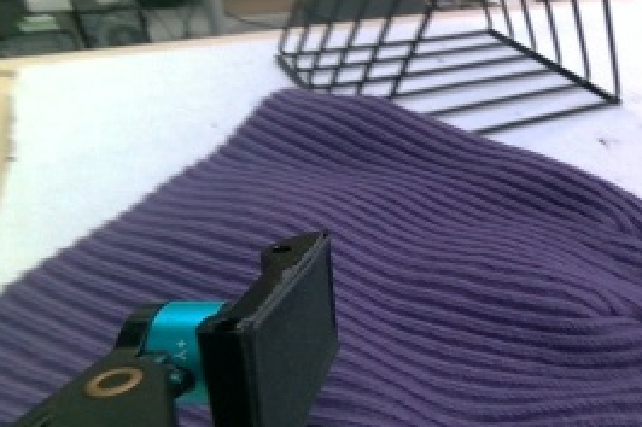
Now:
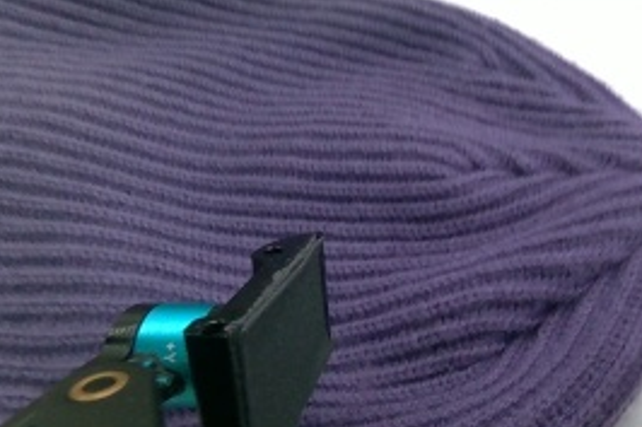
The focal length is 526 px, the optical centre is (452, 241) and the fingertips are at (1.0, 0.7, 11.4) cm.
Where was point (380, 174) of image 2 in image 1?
[534, 306]
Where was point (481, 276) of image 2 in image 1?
[617, 404]
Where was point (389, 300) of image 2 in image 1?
[536, 410]
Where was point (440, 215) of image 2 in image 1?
[581, 348]
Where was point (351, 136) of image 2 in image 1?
[511, 270]
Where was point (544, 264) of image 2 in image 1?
out of view
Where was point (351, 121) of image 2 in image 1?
[511, 259]
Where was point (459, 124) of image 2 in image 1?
[598, 275]
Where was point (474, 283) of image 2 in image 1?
[610, 409]
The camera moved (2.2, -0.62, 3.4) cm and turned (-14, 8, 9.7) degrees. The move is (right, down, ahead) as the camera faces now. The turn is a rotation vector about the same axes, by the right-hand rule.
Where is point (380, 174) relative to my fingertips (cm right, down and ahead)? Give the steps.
Match in image 1: (534, 306)
Lens distortion: small
Without the rotation = (534, 306) rotated by (14, -8, -9.7) degrees = (459, 169)
Disparity in x = 459 - 380 = 79 px
Pixels from centre = 459 - 452 = 7 px
Depth = (focal length * move right - pixels from centre * move ahead) / disparity = (526 * 2.2 - 7 * 3.4) / 79 = (1157.2 - 23.8) / 79 = 1133.4 / 79 = 14.3 cm
Right of the camera = (x - centre x) * depth / focal length = (380 - 452) * 14.3 / 526 = -2.0 cm
Down from the camera = (y - centre y) * depth / focal length = (174 - 241) * 14.3 / 526 = -1.8 cm
From the fingertips = (right, down, depth) - fingertips = (-2.0, -1.8, 14.3) - (1.0, 0.7, 11.4) = (-3.0, -2.5, 2.9) cm
Between the fingers? no
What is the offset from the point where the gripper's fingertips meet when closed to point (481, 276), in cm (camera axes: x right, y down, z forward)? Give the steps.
Match in image 1: (617, 404)
Lens distortion: small
Without the rotation = (617, 404) rotated by (14, -8, -9.7) degrees = (547, 246)
Disparity in x = 547 - 481 = 66 px
Pixels from centre = 547 - 452 = 95 px
Depth = (focal length * move right - pixels from centre * move ahead) / disparity = (526 * 2.2 - 95 * 3.4) / 66 = (1157.2 - 323) / 66 = 834.2 / 66 = 12.6 cm
Right of the camera = (x - centre x) * depth / focal length = (481 - 452) * 12.6 / 526 = 0.7 cm
Down from the camera = (y - centre y) * depth / focal length = (276 - 241) * 12.6 / 526 = 0.8 cm
From the fingertips = (right, down, depth) - fingertips = (0.7, 0.8, 12.6) - (1.0, 0.7, 11.4) = (-0.3, 0.1, 1.2) cm
Between the fingers? maybe
